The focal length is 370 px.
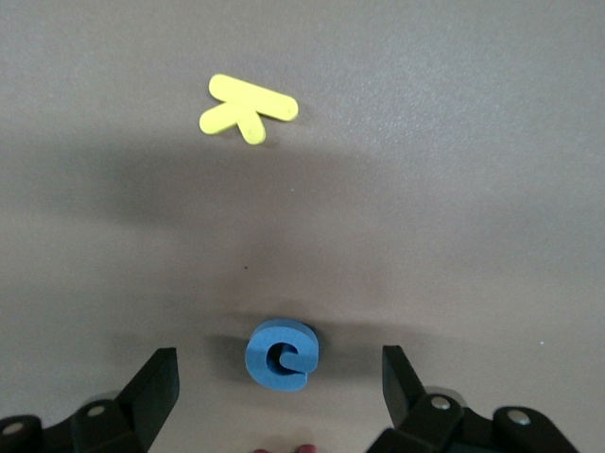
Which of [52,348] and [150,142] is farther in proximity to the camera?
[52,348]

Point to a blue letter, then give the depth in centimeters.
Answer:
(282,354), 15.7 centimeters

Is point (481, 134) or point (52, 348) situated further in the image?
point (52, 348)

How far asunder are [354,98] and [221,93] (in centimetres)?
5.0

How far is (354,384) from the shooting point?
0.550 feet

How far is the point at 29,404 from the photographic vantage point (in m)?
0.171

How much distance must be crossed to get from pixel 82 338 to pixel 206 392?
0.061m

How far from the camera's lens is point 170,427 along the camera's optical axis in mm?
174

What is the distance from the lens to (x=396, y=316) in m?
0.160

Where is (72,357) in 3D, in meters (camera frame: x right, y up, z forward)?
(-0.106, -0.059, 0.166)

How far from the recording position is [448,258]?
154mm

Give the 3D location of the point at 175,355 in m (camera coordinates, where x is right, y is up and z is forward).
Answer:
(-0.053, -0.052, 0.149)

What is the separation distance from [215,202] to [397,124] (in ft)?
0.260

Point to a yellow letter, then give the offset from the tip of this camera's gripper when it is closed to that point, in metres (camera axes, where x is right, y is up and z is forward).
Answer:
[249, 109], offset (-0.010, 0.104, -0.029)

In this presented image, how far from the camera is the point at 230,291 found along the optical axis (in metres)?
0.158

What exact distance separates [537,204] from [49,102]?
0.200m

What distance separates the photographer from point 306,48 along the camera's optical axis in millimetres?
137

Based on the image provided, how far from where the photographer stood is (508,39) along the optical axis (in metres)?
0.136
